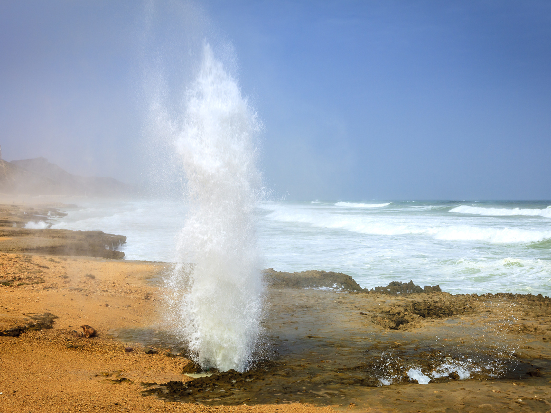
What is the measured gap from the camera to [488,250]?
668 inches

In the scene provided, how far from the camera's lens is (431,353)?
5.62 meters

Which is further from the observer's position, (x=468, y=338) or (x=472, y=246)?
(x=472, y=246)

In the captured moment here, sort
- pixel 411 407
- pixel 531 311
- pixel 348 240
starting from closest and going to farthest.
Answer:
pixel 411 407, pixel 531 311, pixel 348 240

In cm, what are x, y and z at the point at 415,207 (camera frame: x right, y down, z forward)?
(2682, 17, 7287)

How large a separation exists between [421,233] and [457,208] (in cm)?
4143

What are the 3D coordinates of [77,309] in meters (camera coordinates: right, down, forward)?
(-3.90, 2.03, 7.54)

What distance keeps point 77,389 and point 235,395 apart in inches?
69.6

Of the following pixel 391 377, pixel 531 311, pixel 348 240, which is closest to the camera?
pixel 391 377

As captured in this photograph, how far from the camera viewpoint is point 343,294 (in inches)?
368

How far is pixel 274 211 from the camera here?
5603 centimetres

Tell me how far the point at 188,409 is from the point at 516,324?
6.02m

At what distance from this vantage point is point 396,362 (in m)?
5.31

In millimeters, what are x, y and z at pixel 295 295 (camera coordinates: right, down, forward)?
(482, 2190, 9371)

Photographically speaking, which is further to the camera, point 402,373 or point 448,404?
point 402,373

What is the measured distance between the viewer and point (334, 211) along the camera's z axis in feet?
189

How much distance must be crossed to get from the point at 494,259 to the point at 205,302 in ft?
40.8

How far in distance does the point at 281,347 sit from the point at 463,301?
15.7ft

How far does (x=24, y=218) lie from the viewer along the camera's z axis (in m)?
28.1

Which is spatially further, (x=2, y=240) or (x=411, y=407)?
(x=2, y=240)

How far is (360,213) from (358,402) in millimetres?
47702

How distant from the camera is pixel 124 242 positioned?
18.9 meters

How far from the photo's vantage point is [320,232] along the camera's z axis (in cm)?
2615
